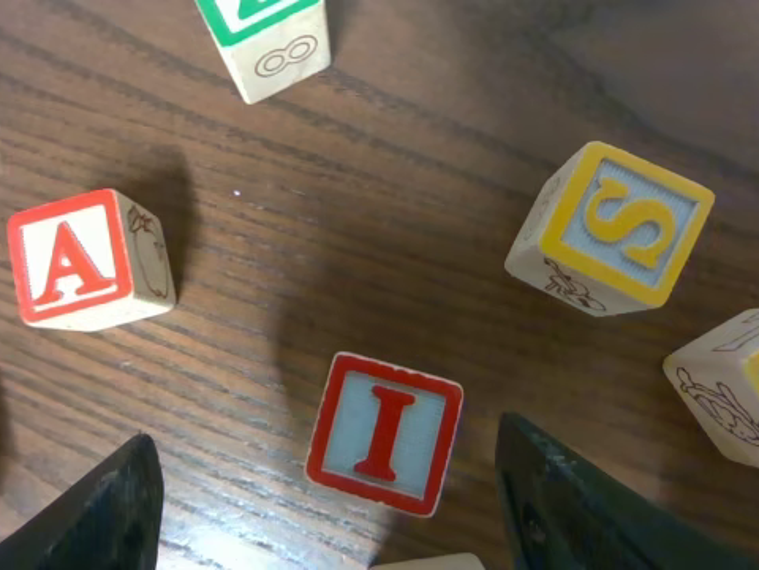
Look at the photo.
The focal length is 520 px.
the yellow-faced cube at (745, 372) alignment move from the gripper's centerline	Right 9.1 centimetres; up 0.9 centimetres.
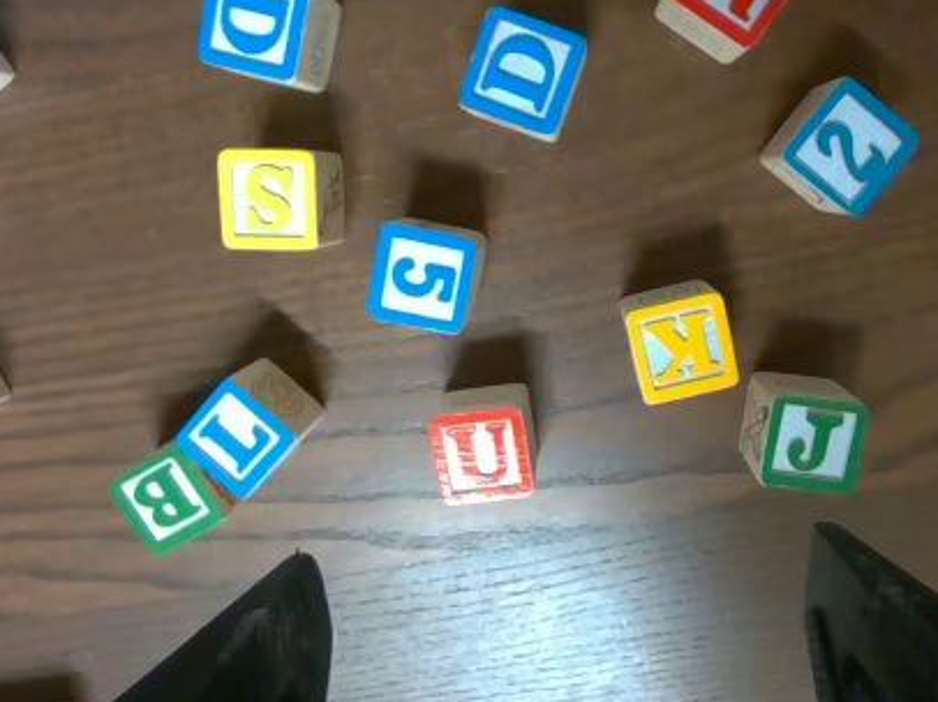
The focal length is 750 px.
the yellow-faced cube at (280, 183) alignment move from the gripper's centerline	Left 8.0 centimetres; up 1.7 centimetres.
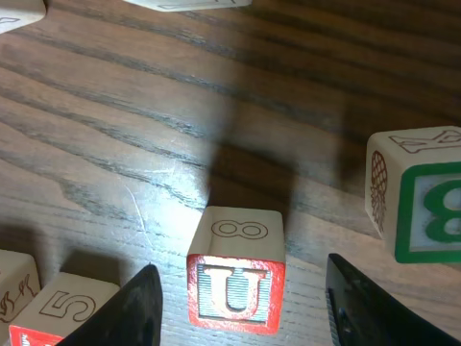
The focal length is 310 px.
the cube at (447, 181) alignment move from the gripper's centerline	Right 5.3 centimetres; up 3.7 centimetres.
